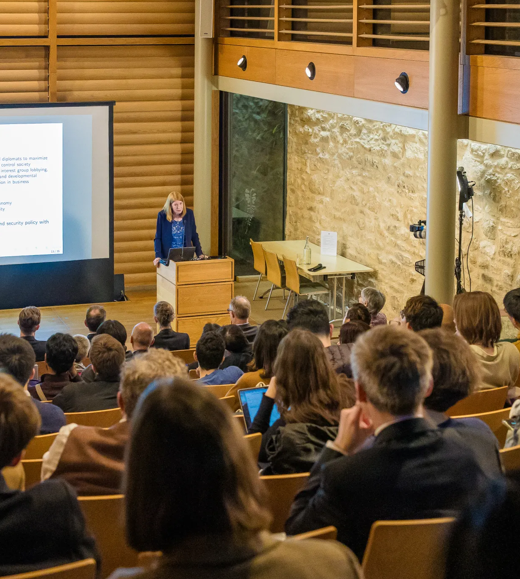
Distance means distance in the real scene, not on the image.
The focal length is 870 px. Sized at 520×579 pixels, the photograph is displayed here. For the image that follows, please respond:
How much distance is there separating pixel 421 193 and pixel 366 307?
3198mm

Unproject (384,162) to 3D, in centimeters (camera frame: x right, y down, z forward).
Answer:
(135, -138, 947)

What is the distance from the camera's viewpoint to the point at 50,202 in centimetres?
993

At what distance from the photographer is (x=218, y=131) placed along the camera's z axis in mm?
11377

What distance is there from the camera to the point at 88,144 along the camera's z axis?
10010 millimetres

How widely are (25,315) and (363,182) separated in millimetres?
4931

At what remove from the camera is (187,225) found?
9.35m

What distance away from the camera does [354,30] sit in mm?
7836

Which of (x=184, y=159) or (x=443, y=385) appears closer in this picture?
(x=443, y=385)

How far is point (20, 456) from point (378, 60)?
244 inches

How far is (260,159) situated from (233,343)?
6.36m

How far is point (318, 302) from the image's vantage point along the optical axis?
16.0ft

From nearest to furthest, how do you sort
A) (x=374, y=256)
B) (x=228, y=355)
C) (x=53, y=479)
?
(x=53, y=479)
(x=228, y=355)
(x=374, y=256)

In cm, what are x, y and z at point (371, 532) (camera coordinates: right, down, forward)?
(26, 57, 205)

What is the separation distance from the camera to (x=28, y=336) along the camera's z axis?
6.18 meters

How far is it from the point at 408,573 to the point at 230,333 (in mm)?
3387

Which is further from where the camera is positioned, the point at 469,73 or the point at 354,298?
the point at 354,298

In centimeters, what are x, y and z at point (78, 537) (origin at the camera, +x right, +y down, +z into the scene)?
(-42, 58, 204)

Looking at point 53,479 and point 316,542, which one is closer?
point 316,542

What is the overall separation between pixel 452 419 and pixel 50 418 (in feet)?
6.10

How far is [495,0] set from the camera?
6274 mm

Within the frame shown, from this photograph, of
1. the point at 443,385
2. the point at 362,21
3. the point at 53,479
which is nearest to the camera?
the point at 53,479

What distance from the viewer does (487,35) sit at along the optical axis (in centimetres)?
643
